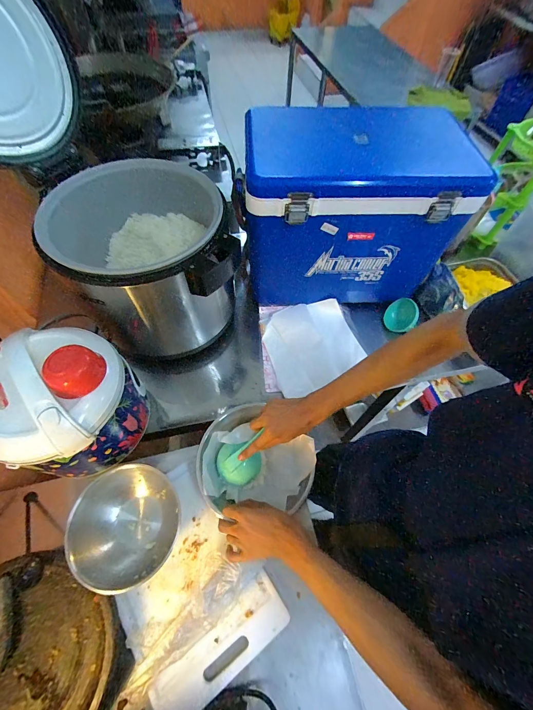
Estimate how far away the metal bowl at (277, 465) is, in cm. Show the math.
Opposite edges: (196, 460), (316, 460)
True size: about 25.9 cm
Size in the image = 316 - 196 = 120 px
Focal length: about 290 px
Depth = focal length * true size / size in the image = 290 * 25.9 / 120 = 62.6 cm
